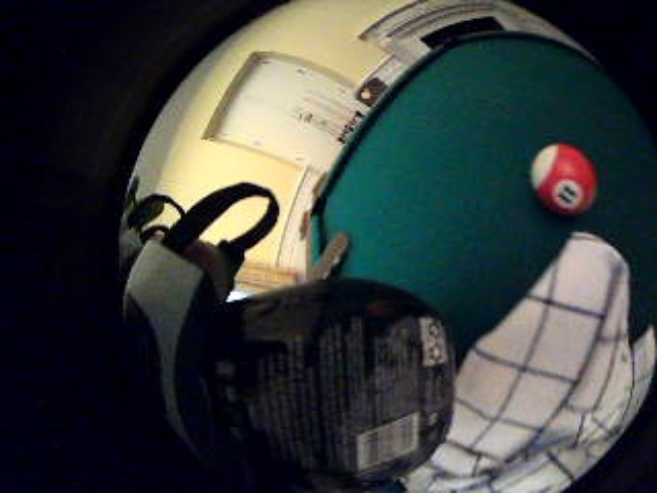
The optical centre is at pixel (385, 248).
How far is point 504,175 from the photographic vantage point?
14.8 cm

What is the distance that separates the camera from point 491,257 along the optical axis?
0.15 metres

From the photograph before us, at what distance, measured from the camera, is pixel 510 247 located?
5.33 inches

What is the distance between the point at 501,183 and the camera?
0.491 ft

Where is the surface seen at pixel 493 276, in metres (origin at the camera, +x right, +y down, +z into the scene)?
(0.107, 0.027, 0.143)

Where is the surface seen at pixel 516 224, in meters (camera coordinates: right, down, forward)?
(0.131, -0.024, 0.133)

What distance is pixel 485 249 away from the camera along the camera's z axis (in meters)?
0.16

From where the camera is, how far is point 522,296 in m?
0.12

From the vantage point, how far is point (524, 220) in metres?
0.13

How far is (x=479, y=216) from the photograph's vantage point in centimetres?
16.7

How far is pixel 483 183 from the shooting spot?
16.8 centimetres
